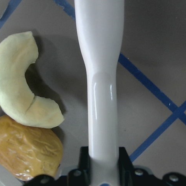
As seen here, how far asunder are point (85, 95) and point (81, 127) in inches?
1.70

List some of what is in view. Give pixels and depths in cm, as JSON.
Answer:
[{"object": "slice", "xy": [18, 97], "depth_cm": 18.1}, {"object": "brush handle", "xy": [100, 93], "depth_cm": 13.2}]

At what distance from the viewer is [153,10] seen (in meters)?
0.205

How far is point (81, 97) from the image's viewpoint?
22.4 cm

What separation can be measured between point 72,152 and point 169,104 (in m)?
0.141

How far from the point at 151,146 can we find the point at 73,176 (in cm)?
15.9

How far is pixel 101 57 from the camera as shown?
0.134m

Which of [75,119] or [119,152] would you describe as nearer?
[119,152]

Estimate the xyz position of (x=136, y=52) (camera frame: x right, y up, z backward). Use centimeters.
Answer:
(5.2, 4.8, -21.5)

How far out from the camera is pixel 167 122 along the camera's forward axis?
234 millimetres

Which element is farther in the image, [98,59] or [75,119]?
[75,119]

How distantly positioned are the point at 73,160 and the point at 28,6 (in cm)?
19.9

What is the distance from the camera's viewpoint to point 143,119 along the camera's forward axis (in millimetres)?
232

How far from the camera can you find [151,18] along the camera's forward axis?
207 millimetres

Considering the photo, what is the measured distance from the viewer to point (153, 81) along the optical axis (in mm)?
222

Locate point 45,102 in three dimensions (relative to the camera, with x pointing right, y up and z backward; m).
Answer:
(-0.053, -0.011, -0.198)

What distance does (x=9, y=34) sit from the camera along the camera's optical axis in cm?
20.7

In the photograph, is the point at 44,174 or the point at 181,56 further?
the point at 181,56
